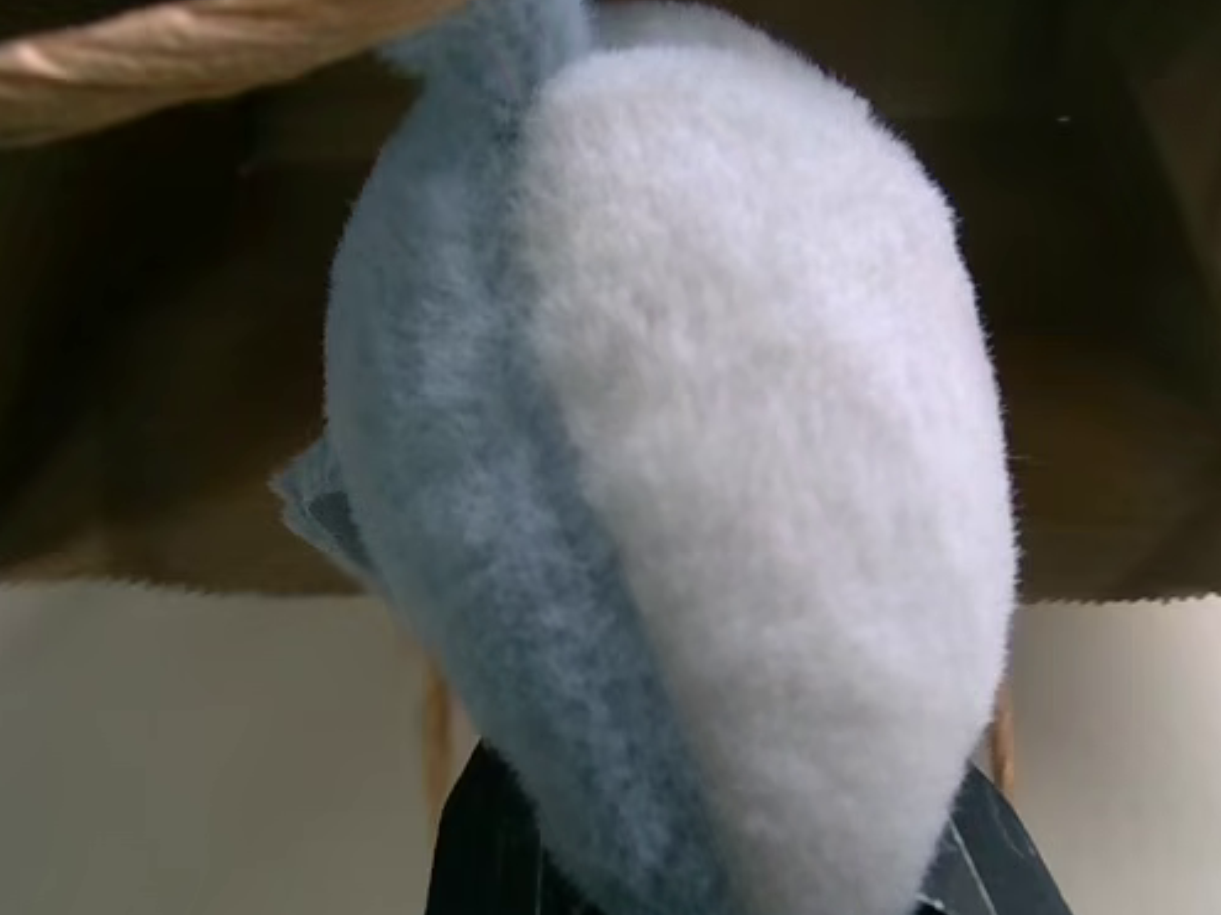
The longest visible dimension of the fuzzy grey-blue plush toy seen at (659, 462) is 6.0 centimeters.
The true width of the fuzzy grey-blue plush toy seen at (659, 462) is 4.1 centimeters.
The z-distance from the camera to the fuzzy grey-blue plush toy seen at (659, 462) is 5.4 centimeters.
